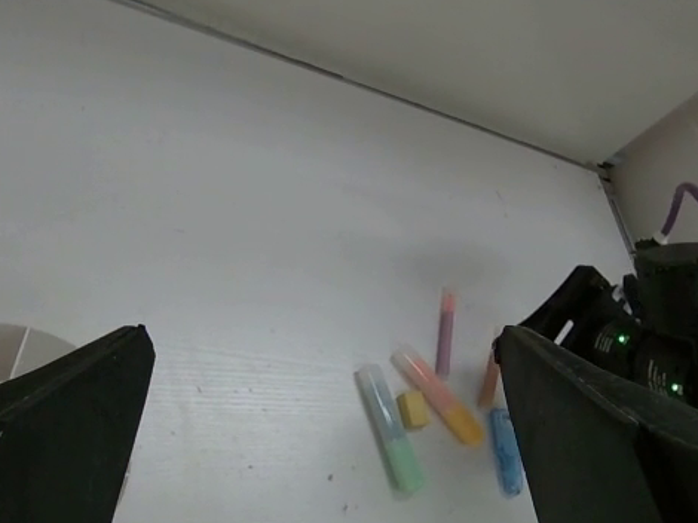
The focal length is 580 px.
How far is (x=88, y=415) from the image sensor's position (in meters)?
0.114

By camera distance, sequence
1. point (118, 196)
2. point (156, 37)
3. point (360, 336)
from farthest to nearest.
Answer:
point (156, 37) → point (360, 336) → point (118, 196)

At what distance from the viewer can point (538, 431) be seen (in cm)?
12.2

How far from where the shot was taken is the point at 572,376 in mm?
105

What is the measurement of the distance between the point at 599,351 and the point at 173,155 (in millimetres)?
421

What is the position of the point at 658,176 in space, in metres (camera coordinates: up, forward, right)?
(0.141, 0.959, 0.512)

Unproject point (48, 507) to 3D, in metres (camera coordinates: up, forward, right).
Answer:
(-0.043, 0.099, -0.052)

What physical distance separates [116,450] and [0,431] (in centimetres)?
4.5

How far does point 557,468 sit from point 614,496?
0.023m

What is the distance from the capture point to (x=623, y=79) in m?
0.826

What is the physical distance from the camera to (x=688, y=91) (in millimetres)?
863

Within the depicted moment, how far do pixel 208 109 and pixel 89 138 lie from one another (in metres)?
0.133

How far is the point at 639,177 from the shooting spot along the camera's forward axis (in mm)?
992

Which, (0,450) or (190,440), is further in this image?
(190,440)

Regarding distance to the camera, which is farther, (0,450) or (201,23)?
(201,23)

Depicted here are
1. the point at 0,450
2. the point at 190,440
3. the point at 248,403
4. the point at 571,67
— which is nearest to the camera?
the point at 0,450

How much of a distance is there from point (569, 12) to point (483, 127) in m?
0.205

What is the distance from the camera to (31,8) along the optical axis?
0.556 meters

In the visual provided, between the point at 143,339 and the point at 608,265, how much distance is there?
0.835 m

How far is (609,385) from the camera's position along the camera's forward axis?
0.330 feet

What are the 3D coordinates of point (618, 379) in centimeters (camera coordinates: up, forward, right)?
(-2.1, 10.3, 4.8)

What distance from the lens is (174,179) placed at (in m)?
0.544

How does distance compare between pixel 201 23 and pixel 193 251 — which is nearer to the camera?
pixel 193 251
